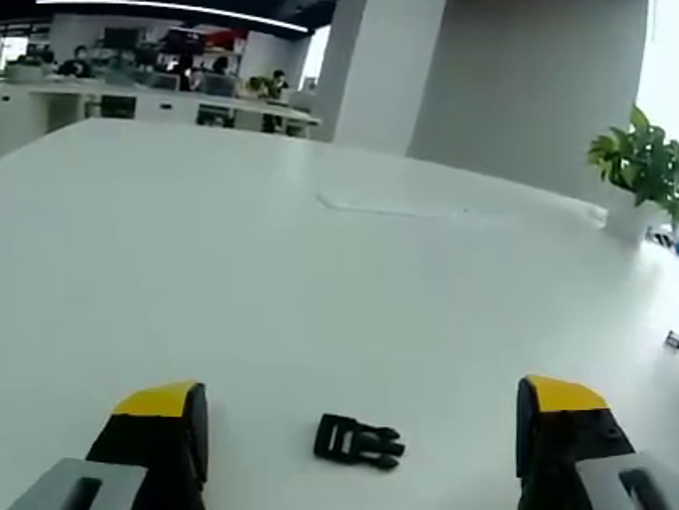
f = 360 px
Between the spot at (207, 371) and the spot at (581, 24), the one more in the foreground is the spot at (207, 371).
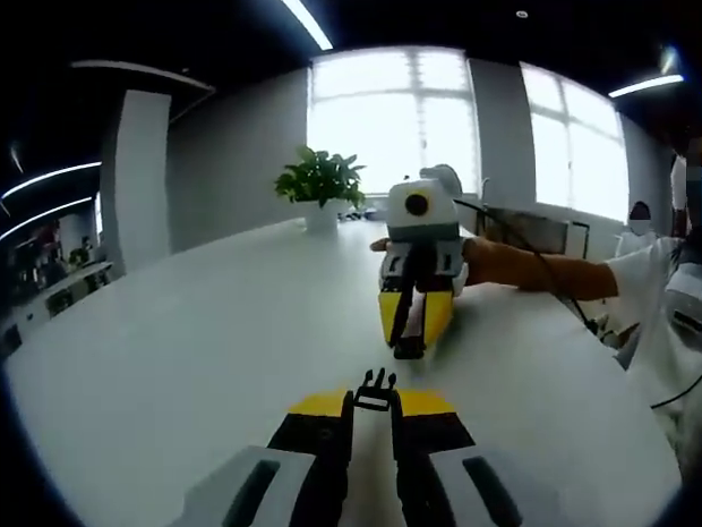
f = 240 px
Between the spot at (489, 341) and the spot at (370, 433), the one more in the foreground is the spot at (370, 433).
